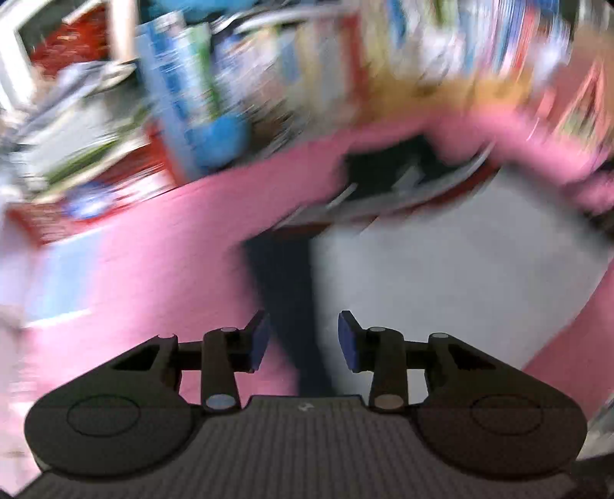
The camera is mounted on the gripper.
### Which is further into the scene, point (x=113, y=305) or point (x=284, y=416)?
point (x=113, y=305)

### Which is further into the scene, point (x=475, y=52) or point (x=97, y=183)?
point (x=475, y=52)

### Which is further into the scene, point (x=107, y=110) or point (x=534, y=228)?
point (x=534, y=228)

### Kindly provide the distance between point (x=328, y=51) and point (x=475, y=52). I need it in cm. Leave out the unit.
32.7

